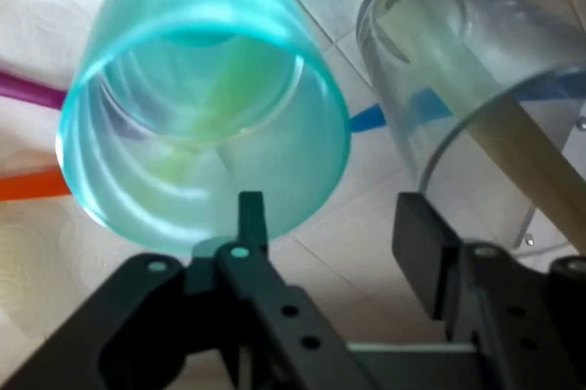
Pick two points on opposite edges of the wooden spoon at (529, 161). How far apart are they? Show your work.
Physical size ≈ 2.0 cm
Endpoints: (510, 179), (551, 142)
Size in pixels = √((551 − 510)² + (179 − 142)²) = 55 px
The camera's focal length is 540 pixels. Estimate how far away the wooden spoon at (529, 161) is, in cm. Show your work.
Depth = focal length × physical size / size in pixels = 540 × 2.0 / 55 = 19.6 cm
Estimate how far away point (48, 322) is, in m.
0.376
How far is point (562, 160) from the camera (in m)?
0.202
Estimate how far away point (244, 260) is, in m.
0.122
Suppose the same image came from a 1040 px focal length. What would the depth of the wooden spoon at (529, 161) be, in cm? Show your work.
Depth = focal length × physical size / size in pixels = 1040 × 2.0 / 55 = 37.8 cm
